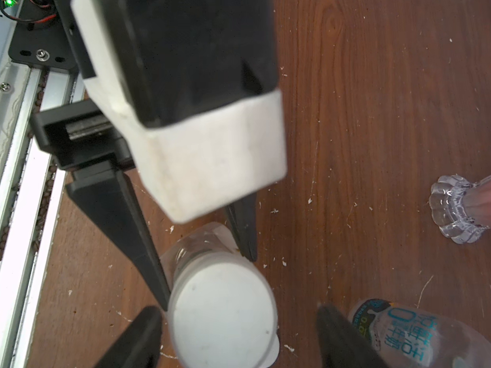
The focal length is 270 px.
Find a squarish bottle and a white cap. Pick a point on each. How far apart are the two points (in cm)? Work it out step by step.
Squarish bottle: pixel (451, 367), depth ≈ 20.3 cm
White cap: pixel (221, 306), depth ≈ 10.1 cm
Offset in the image plane ≈ 19.6 cm
Depth offset = 20.3 − 10.1 = 10.2 cm
Total distance = √(offset in the image plane² + depth offset²) = √(19.6² + 10.2²) = 22.1 cm
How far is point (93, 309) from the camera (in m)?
0.266
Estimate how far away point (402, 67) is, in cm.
45.3
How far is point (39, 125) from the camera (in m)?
0.107
